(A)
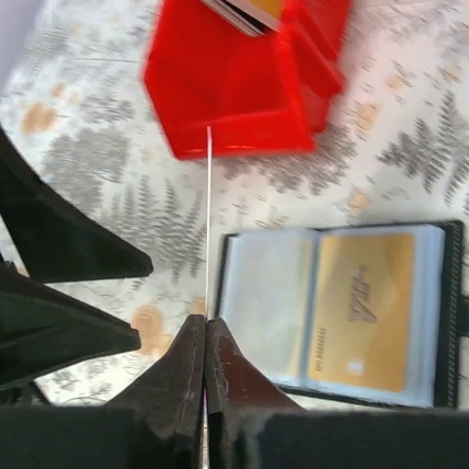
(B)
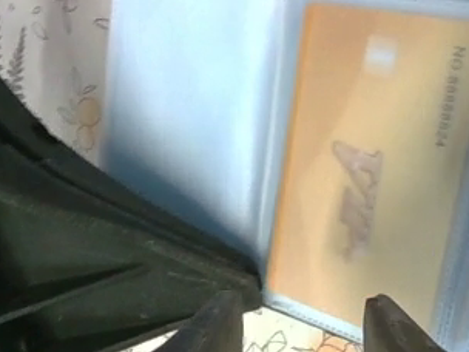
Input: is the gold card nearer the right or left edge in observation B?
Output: right
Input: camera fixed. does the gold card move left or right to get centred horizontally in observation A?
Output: left
